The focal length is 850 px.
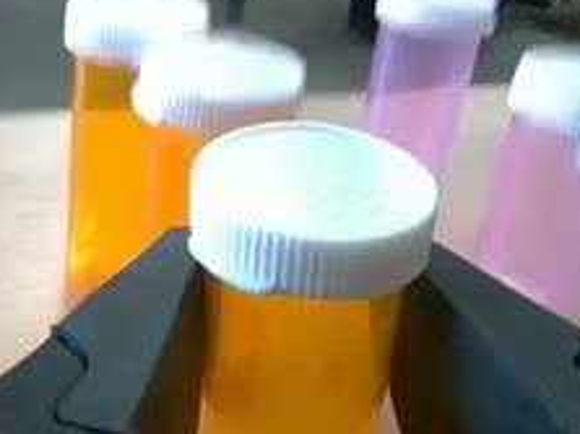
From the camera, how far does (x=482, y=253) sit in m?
0.173

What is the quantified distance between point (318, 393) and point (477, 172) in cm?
16.7

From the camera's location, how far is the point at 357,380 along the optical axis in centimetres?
9.2

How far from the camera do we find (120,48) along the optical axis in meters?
0.144

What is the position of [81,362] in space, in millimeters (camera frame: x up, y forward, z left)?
(-12, 69, 17)

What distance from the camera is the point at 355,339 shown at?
0.291 feet

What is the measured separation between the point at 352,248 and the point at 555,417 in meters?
0.023

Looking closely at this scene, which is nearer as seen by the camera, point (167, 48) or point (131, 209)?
point (167, 48)

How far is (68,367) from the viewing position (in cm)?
6.9

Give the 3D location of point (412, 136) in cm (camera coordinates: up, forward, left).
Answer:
(2.0, 20.2, -2.9)

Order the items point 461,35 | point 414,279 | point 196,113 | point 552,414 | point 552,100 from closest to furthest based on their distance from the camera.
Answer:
point 552,414 < point 414,279 < point 196,113 < point 552,100 < point 461,35

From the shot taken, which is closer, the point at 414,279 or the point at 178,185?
the point at 414,279

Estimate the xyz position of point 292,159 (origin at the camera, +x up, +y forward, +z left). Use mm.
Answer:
(6, 91, 0)

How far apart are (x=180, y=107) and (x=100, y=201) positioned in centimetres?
4.7

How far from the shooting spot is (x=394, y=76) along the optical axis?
0.638 feet

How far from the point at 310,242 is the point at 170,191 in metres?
0.062

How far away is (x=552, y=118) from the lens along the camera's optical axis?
14.8 centimetres

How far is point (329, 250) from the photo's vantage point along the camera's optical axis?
0.260ft

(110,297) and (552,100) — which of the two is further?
(552,100)

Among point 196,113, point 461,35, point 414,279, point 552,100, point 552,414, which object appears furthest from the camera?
point 461,35

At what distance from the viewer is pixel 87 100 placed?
0.151 meters

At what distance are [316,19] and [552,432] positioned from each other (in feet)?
11.080

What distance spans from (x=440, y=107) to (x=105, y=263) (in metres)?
0.086
